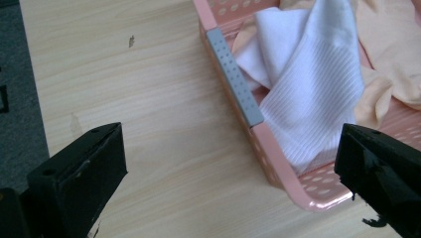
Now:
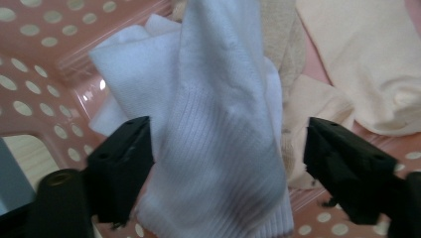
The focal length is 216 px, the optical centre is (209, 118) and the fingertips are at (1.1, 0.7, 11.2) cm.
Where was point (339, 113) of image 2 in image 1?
[382, 88]
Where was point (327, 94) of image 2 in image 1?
[373, 74]
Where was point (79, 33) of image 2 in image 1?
[237, 11]
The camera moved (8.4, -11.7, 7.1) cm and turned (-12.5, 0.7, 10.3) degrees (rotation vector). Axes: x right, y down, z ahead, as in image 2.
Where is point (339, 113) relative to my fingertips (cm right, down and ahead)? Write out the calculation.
Match in image 1: (382, 88)
Lens distortion: small
With the camera's turn undone = (382, 88) rotated by (12.5, -0.7, -10.3) degrees = (377, 5)
Disparity in y = 5 - 113 = -108 px
Pixels from centre = 5 - 118 = -113 px
Depth = (focal length · move down - pixels from centre · move ahead) / disparity = (216 · (-11.7) - (-113) · 7.1) / (-108) = (-2527.2 - (-802.3)) / (-108) = -1724.9 / (-108) = 16.0 cm
Right of the camera = (x - centre x) · depth / focal length = (339 - 209) · 16.0 / 216 = 9.6 cm
Down from the camera = (y - centre y) · depth / focal length = (113 - 118) · 16.0 / 216 = -0.4 cm
Offset = (right, down, depth) - fingertips = (9.6, -0.4, 16.0) - (1.1, 0.7, 11.2) = (8.5, -1.1, 4.8) cm
Between the fingers? no
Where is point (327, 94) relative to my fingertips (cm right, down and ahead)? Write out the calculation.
Match in image 1: (373, 74)
Lens distortion: small
With the camera's turn undone = (373, 74) rotated by (12.5, -0.7, -10.3) degrees = (367, -9)
Disparity in y = -9 - 94 = -103 px
Pixels from centre = -9 - 118 = -127 px
Depth = (focal length · move down - pixels from centre · move ahead) / disparity = (216 · (-11.7) - (-127) · 7.1) / (-103) = (-2527.2 - (-901.7)) / (-103) = -1625.5 / (-103) = 15.8 cm
Right of the camera = (x - centre x) · depth / focal length = (327 - 209) · 15.8 / 216 = 8.6 cm
Down from the camera = (y - centre y) · depth / focal length = (94 - 118) · 15.8 / 216 = -1.8 cm
Offset = (right, down, depth) - fingertips = (8.6, -1.8, 15.8) - (1.1, 0.7, 11.2) = (7.5, -2.5, 4.6) cm
Between the fingers? no
